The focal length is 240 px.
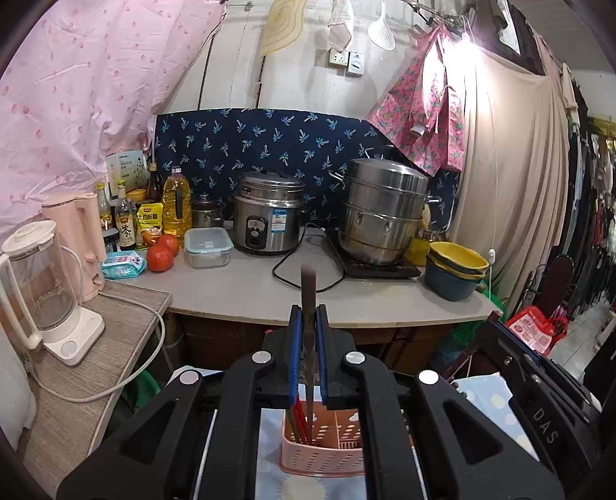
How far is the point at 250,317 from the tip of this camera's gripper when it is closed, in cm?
43.0

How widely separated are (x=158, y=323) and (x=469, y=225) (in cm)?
129.5

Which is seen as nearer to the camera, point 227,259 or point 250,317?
point 250,317

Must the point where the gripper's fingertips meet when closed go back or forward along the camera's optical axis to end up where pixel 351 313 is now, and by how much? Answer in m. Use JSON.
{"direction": "forward", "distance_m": 0.455}

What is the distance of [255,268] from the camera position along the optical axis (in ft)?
2.38

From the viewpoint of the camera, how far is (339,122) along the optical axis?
0.90m

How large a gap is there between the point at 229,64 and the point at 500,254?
68.14 inches

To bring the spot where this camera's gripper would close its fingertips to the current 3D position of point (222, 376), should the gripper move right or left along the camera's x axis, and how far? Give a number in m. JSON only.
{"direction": "left", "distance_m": 0.031}

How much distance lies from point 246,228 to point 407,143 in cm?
77.9

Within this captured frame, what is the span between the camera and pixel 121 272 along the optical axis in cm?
51.5

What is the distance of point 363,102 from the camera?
97.2 cm

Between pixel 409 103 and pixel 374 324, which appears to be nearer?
pixel 374 324

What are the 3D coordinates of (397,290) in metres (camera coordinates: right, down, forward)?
(0.289, 0.132, 0.722)

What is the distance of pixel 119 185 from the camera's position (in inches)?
23.08

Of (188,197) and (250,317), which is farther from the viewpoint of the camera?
(188,197)

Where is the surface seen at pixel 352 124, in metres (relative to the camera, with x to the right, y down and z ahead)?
(0.190, -0.537, 0.908)

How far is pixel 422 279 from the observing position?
0.82 meters

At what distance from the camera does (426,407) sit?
49 mm

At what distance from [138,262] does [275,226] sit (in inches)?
17.94

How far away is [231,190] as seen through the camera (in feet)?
3.32

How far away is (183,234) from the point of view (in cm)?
75.6

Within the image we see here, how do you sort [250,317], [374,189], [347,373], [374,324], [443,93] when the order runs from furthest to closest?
[443,93] → [374,189] → [374,324] → [250,317] → [347,373]

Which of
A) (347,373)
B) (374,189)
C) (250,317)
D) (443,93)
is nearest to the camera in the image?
(347,373)

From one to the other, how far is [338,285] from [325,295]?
75 mm

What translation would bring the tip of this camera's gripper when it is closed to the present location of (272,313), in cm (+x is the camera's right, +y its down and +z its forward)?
(-8.6, 11.7, 41.5)

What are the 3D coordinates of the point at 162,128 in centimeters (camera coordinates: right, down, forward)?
(-67.1, -55.7, 83.2)

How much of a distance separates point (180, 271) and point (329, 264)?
1.629 ft
